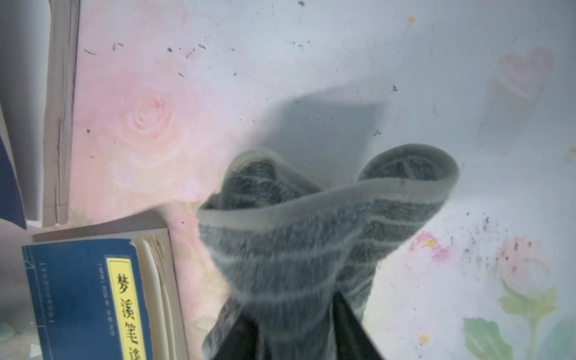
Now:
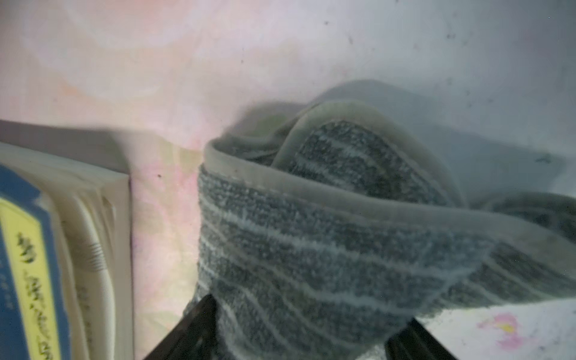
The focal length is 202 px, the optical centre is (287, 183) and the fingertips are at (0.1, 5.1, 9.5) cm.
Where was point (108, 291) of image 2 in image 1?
[167, 300]
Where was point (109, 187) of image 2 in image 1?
[158, 234]
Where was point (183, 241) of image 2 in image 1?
[203, 258]
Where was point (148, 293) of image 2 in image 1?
[190, 305]
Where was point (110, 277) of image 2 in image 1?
[166, 291]
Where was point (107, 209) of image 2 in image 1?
[159, 247]
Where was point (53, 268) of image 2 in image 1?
[138, 288]
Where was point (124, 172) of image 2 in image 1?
[164, 227]
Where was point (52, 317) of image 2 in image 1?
[139, 326]
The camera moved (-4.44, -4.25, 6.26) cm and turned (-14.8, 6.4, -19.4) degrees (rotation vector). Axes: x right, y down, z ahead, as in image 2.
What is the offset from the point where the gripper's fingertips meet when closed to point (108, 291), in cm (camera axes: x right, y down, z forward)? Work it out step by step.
Same point in image 1: (167, 300)
Lens distortion: small
Without the rotation = (167, 300) rotated by (14.8, -6.4, 19.4) degrees = (122, 198)
Disparity in y = 198 - 291 = -93 px
Pixels from centre = 198 - 183 = 15 px
Depth = (focal length · move down - pixels from centre · move ahead) / disparity = (202 · (-4.25) - 15 · 6.26) / (-93) = (-858.5 - 93.9) / (-93) = -952.4 / (-93) = 10.2 cm
Right of the camera ≈ -9.1 cm
Down from the camera ≈ 5.1 cm
Offset = (right, down, depth) - fingertips = (-9.1, 5.1, 10.2) - (0.1, 5.1, 9.5) = (-9.2, 0.0, 0.7) cm
Between the fingers? no
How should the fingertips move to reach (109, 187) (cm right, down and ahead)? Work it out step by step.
Same point in image 1: (158, 234)
Lens distortion: small, but non-square pixels can throw off triangulation
Estimated depth ≈ 8.9 cm
Right of the camera = (x - centre x) · depth / focal length = (109 - 287) · 8.9 / 202 = -7.8 cm
Down from the camera = (y - centre y) · depth / focal length = (187 - 183) · 8.9 / 202 = 0.2 cm
Offset = (right, down, depth) - fingertips = (-7.8, 0.2, 8.9) - (0.1, 5.1, 9.5) = (-7.9, -4.9, -0.6) cm
Between the fingers? no
